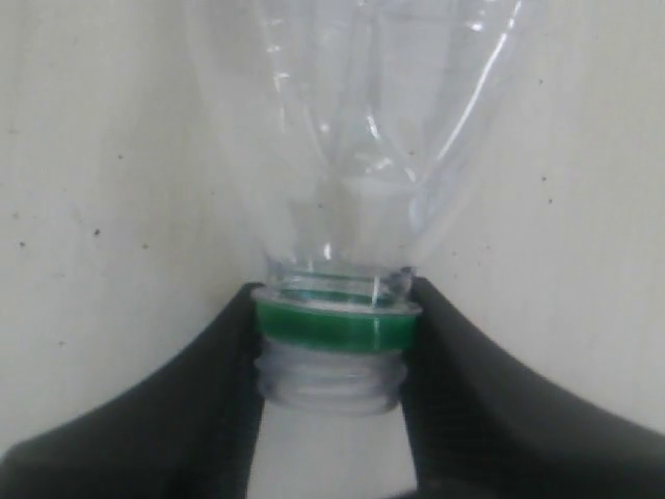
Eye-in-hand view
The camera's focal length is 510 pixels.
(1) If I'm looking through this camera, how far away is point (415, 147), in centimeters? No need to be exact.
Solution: 13 cm.
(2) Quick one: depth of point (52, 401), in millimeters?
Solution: 125 mm.
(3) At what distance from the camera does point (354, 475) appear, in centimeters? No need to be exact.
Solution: 13 cm.
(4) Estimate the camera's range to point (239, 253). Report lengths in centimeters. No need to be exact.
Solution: 13 cm.
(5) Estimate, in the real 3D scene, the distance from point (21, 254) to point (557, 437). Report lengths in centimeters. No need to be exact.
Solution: 12 cm.
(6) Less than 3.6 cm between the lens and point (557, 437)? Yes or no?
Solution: No.
